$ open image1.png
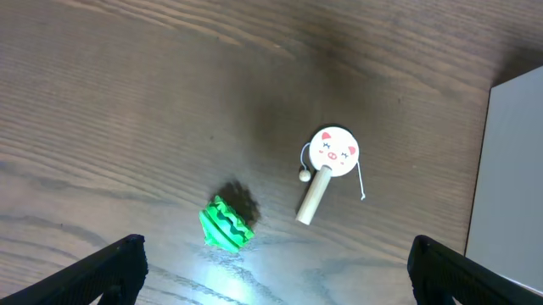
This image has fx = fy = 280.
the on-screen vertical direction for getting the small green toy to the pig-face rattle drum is up
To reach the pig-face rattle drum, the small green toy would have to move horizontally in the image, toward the right.
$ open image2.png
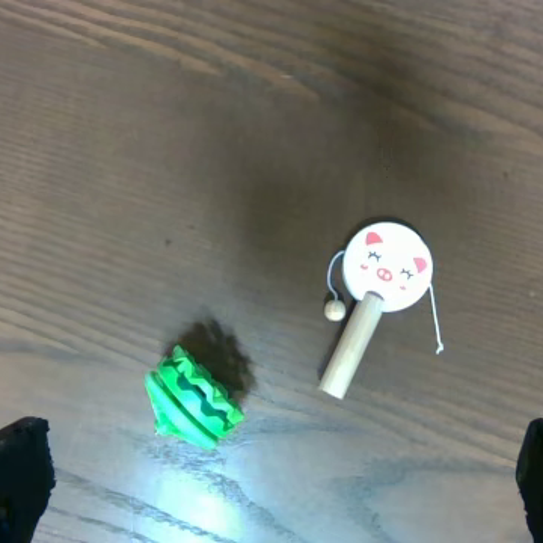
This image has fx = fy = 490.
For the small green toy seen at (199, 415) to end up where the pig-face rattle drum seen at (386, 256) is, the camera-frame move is 9.7 cm right, 7.5 cm up and 4.6 cm forward.
